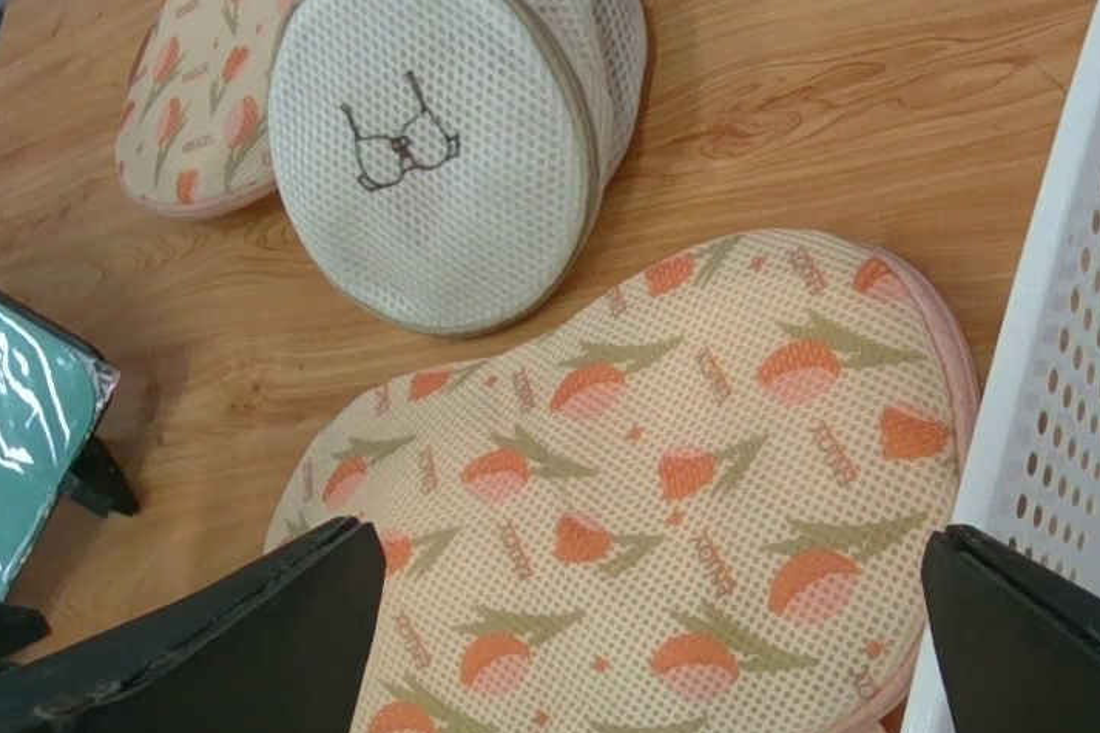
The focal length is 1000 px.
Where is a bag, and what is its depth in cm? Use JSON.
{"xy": [460, 59], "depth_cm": 39.0}
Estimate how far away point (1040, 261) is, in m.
0.254
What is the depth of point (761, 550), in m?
0.318
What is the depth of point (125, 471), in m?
0.564
